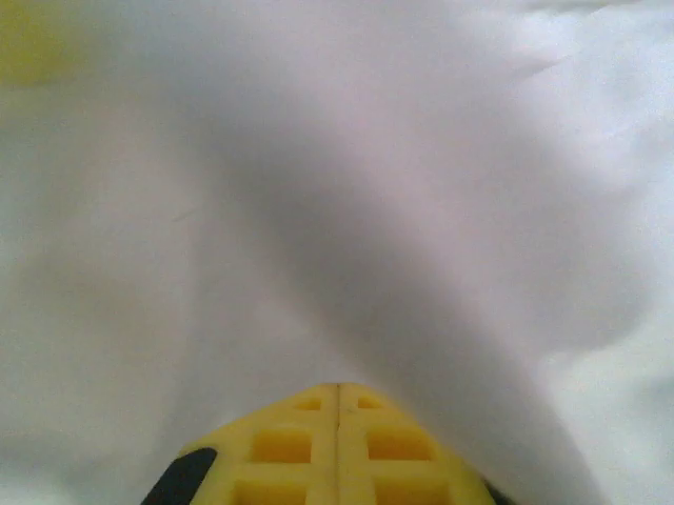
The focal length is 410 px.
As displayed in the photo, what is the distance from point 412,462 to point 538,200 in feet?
0.714

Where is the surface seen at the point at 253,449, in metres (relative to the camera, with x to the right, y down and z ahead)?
(-0.015, 0.033, 0.068)

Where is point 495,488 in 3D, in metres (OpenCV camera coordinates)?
(0.021, 0.032, 0.055)

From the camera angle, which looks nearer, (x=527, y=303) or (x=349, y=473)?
(x=349, y=473)

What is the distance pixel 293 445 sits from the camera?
2.86 inches

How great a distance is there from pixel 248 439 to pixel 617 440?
163 millimetres

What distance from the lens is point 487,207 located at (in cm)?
24.0

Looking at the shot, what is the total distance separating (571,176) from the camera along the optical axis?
0.821 feet

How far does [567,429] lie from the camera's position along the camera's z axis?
16.6cm

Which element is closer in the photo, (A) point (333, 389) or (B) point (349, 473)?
(B) point (349, 473)

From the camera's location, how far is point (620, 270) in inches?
8.16

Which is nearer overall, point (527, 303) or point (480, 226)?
point (527, 303)

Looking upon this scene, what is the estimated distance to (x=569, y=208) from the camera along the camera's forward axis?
23.6 cm

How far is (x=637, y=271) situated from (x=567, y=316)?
0.154 ft

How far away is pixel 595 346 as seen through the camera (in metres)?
0.185

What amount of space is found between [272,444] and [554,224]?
0.693 feet

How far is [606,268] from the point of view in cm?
20.9

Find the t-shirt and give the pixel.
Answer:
[315, 189]
